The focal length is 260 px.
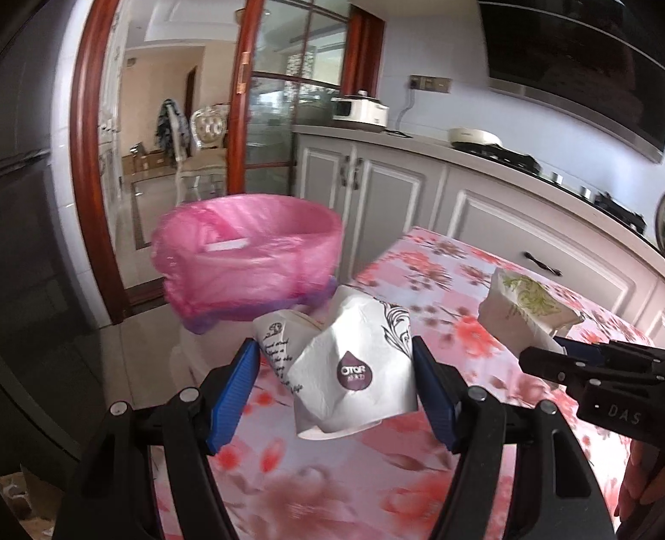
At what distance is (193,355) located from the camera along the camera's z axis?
0.36m

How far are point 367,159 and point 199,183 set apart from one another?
2.76 m

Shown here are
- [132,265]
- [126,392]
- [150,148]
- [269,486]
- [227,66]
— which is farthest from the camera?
[150,148]

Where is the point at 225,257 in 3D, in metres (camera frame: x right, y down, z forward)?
(-0.101, -0.012, 0.236)

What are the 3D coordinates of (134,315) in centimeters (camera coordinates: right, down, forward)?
(-95.2, 21.1, 99.9)

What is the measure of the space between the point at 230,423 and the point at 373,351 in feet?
0.19

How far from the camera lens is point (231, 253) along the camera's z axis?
0.787ft

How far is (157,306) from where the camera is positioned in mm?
1087

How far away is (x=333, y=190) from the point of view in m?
1.09

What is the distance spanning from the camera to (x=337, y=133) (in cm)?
96.1

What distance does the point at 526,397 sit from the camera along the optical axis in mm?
199

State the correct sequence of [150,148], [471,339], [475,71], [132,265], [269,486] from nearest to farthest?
[269,486] → [471,339] → [475,71] → [132,265] → [150,148]

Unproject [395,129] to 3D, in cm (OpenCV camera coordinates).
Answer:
(36.3, -82.1, 136.1)

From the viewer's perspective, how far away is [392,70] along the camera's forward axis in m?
1.22

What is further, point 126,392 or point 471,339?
point 126,392

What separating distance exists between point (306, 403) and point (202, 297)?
0.22 m

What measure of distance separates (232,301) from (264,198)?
0.23 m

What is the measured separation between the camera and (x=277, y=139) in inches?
50.57

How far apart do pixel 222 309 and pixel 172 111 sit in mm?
2384

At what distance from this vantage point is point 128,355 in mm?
802

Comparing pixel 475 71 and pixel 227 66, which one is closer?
pixel 475 71

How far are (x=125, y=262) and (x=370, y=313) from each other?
1.88 m

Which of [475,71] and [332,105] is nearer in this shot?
[475,71]
